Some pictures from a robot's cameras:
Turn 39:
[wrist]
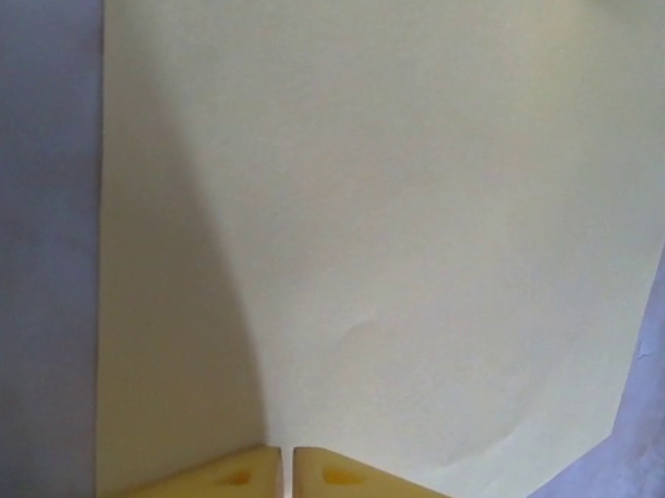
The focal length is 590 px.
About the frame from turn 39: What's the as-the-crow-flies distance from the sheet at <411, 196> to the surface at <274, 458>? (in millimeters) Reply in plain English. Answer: Between the sheet at <411, 196> and the surface at <274, 458>, the distance is 47mm.
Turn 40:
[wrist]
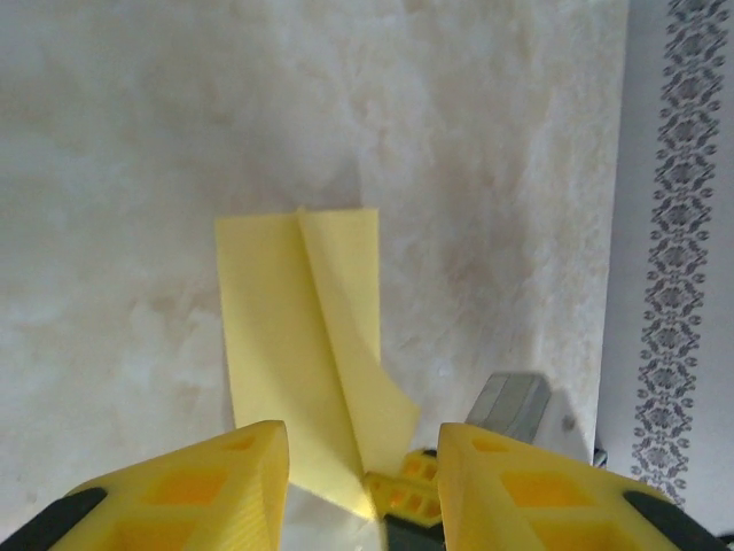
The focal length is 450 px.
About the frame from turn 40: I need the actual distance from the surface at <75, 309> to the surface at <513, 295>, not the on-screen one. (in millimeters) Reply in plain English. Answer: The actual distance between the surface at <75, 309> and the surface at <513, 295> is close to 342mm.
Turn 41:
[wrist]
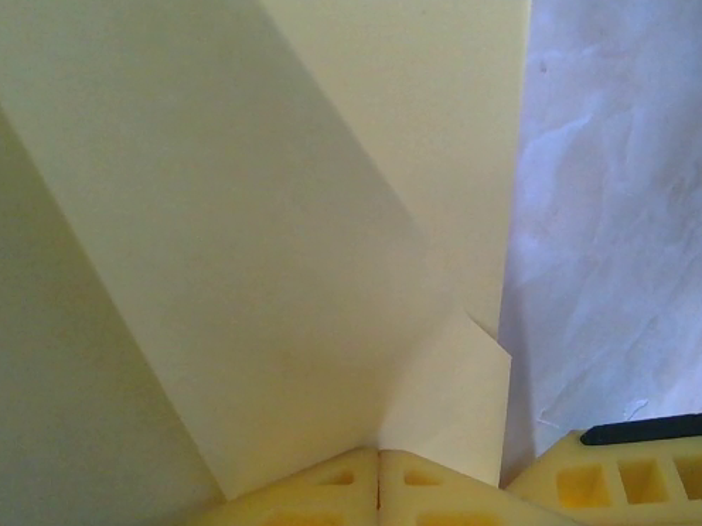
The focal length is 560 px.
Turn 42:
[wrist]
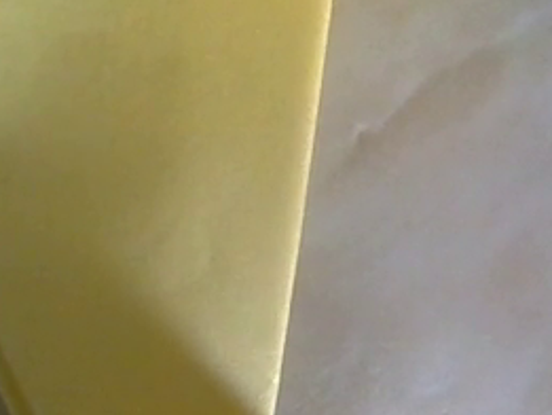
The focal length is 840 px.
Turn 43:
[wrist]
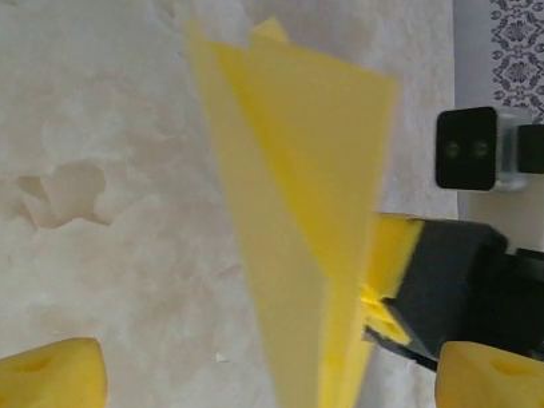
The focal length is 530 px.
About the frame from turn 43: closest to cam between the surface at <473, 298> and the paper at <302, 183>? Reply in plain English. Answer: Comparing the surface at <473, 298> with the paper at <302, 183>, the nearer to the camera is the paper at <302, 183>.
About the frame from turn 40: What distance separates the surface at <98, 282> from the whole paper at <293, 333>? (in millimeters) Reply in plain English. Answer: Going straight from the surface at <98, 282> to the whole paper at <293, 333> covers 90mm.
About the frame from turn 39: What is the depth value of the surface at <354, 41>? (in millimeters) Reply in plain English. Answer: The depth at the surface at <354, 41> is 82mm.
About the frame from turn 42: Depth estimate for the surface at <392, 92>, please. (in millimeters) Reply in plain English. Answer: From where the picture was taken, the surface at <392, 92> is about 79mm away.
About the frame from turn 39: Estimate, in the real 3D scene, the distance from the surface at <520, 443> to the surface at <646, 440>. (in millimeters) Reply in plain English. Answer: Measured in 3D, the distance from the surface at <520, 443> to the surface at <646, 440> is 133mm.
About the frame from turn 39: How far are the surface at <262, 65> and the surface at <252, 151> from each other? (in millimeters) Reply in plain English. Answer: Taking depth into account, the surface at <262, 65> and the surface at <252, 151> are 11mm apart.
